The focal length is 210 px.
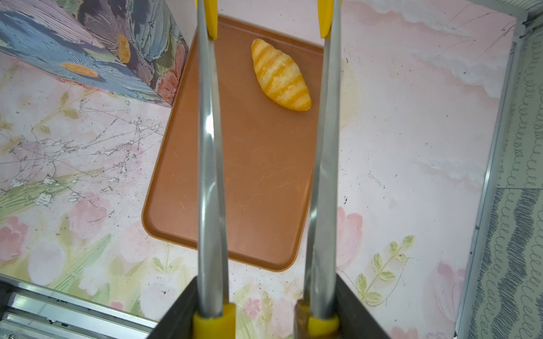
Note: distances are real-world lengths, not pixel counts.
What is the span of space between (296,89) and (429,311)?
1.427ft

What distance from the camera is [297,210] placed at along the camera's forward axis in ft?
1.23

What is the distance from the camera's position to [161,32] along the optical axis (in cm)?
27.7

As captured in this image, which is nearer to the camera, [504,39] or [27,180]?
[27,180]

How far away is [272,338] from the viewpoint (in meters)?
0.37

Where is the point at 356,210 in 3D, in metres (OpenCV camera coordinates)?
(0.152, 0.069, 0.388)

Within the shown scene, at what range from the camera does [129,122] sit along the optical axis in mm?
359

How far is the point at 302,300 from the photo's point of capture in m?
0.08

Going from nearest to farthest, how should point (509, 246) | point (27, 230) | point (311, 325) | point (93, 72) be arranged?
point (311, 325) < point (93, 72) < point (27, 230) < point (509, 246)

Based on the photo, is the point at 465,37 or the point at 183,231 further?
the point at 465,37

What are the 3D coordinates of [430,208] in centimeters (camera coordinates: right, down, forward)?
(29.2, 6.6, 40.0)

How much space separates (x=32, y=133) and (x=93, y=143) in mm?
102

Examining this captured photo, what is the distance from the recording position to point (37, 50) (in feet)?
0.68

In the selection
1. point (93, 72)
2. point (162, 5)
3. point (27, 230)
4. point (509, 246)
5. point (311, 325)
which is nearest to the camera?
point (311, 325)

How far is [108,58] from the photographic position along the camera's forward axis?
0.21 m

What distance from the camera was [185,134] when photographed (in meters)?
0.36

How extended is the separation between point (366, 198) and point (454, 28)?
1.175 feet

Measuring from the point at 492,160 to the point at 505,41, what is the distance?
22.2 centimetres

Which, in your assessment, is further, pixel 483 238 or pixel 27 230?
pixel 483 238

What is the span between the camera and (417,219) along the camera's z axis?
1.302ft

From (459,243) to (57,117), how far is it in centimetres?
74.9

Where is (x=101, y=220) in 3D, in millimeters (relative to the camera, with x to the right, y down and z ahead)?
(-291, 81, 348)

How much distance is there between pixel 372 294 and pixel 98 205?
49.7 cm
